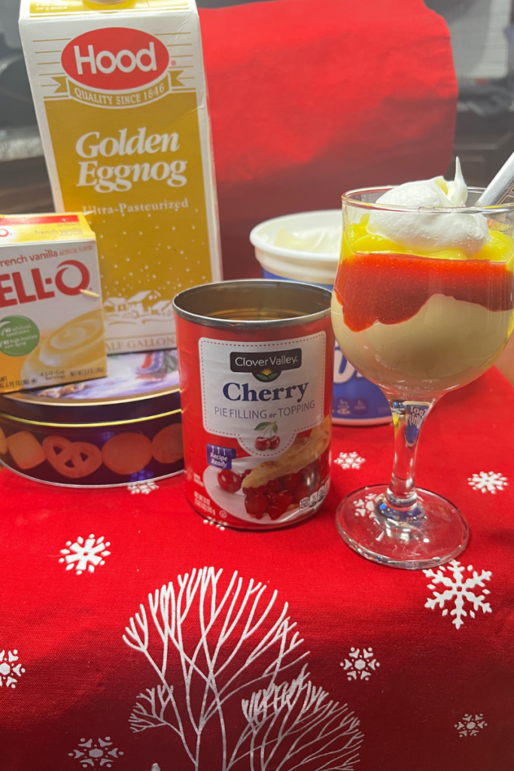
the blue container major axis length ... 138 millimetres
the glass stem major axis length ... 57 millimetres
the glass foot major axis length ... 65 millimetres
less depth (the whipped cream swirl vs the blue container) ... the whipped cream swirl
